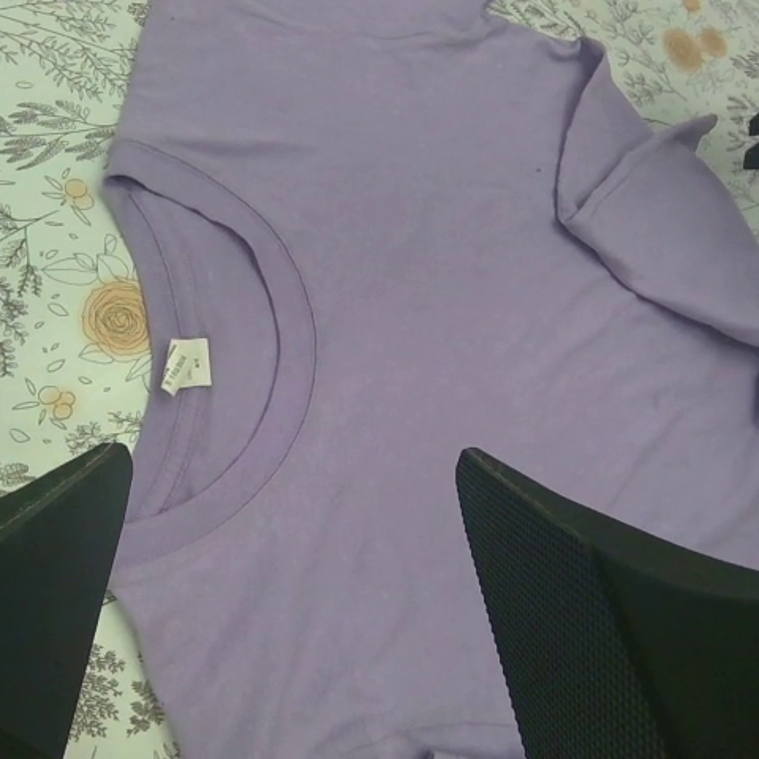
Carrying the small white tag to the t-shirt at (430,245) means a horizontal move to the right in the frame.
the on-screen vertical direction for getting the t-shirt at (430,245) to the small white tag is down
